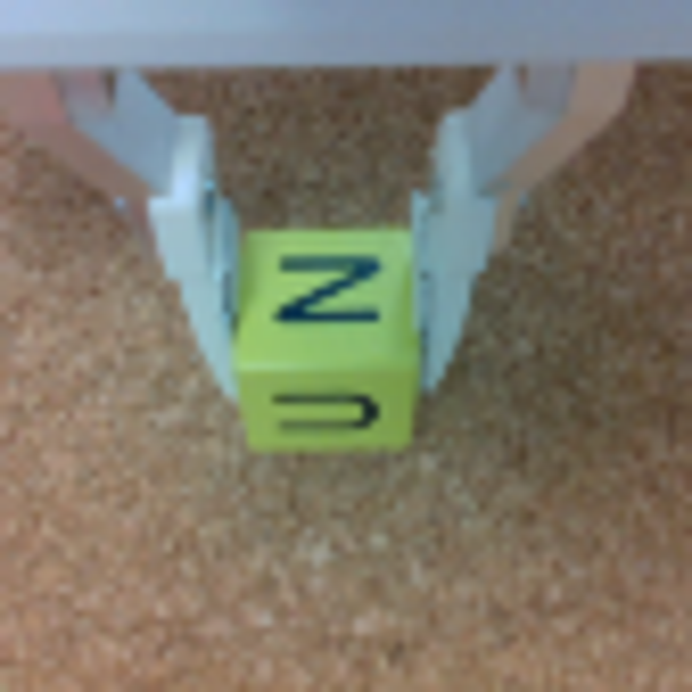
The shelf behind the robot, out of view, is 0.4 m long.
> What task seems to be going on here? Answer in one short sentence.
The gripper seems to be picking up or placing a lettered cube.
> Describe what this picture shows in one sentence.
A gripper with pale fingers is holding a yellow-green cube with dark letters on it, above a speckled brown surface.
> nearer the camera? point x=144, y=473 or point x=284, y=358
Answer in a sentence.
Between point x=144, y=473 and point x=284, y=358, the one more in the foreground is point x=284, y=358.
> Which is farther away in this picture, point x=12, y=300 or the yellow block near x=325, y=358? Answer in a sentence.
Of the two, point x=12, y=300 and the yellow block near x=325, y=358, the farther is point x=12, y=300.
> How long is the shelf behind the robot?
0.4 m long
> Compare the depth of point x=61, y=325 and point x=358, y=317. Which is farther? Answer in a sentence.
Of point x=61, y=325 and point x=358, y=317, the one farther from the camera is point x=61, y=325.
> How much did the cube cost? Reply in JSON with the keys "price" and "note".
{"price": null, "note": "The photo doesn't show what the cube cost, so I can't tell."}
